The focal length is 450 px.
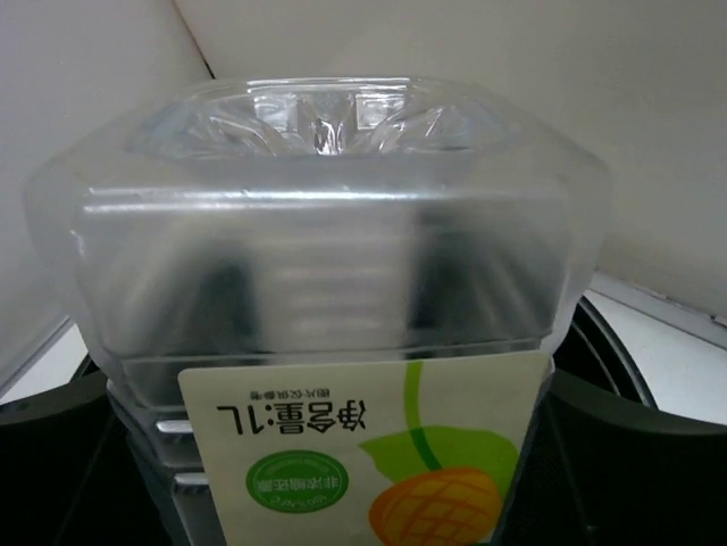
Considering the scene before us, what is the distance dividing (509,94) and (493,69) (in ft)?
0.079

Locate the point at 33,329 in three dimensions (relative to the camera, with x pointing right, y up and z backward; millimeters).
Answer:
(-453, -68, -602)

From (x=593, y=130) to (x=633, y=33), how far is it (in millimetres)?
79

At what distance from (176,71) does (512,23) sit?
0.474 meters

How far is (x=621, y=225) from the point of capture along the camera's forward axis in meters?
0.396

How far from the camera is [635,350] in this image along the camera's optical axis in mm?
410

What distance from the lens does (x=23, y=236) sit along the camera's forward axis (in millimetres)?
542

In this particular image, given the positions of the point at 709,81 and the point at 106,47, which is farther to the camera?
the point at 106,47

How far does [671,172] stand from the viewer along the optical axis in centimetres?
32.7

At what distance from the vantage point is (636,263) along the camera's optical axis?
422mm

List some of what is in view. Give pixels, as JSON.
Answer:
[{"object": "clear bottle", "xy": [329, 262]}]

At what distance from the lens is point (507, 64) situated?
1.113ft

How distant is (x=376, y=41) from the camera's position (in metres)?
0.402

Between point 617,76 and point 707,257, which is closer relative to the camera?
point 617,76

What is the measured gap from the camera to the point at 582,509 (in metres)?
0.070

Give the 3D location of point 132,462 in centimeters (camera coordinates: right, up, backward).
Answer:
(-4.7, -3.7, -9.0)

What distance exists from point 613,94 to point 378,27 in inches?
7.95

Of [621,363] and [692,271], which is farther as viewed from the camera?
[692,271]
